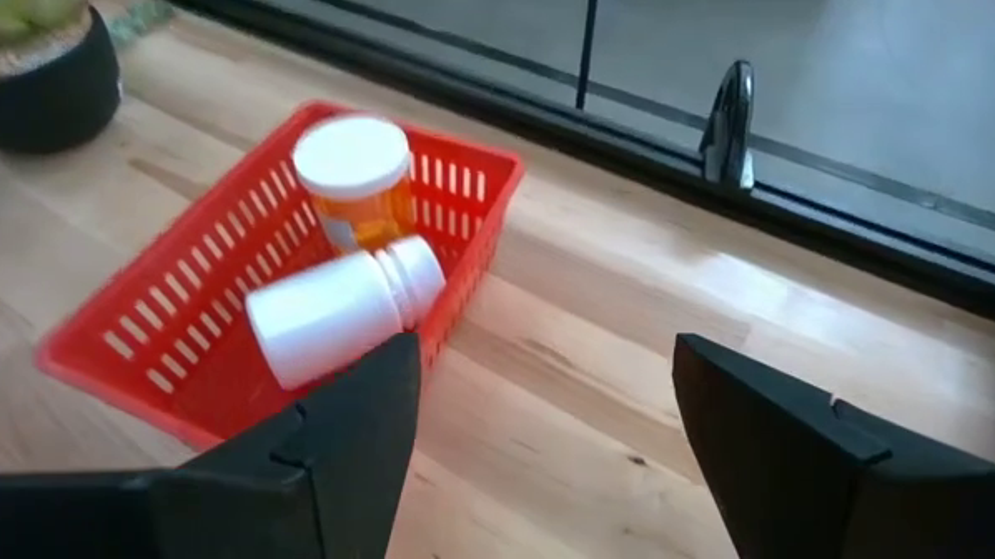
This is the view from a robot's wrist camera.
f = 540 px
Would the part of the red basket seen at 155,345 survive a crop that discards the right half of the image?
[A] yes
[B] no
[A] yes
If the gripper closed right now aiming at the white bottle seen at 333,310, on which side of the gripper, from the camera's view, would the white bottle seen at 333,310 be left behind, right or left?
[A] right
[B] left
[B] left
